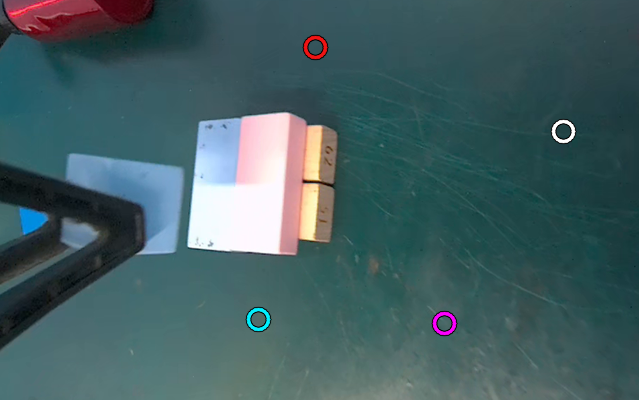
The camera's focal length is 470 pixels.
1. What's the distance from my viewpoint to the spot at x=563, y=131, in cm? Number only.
17.7
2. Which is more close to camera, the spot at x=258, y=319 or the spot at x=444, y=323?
spot at x=444, y=323
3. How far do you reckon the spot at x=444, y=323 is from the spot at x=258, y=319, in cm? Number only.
10.1
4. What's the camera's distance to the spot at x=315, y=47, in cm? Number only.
24.9
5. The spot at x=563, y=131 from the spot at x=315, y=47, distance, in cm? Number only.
12.8
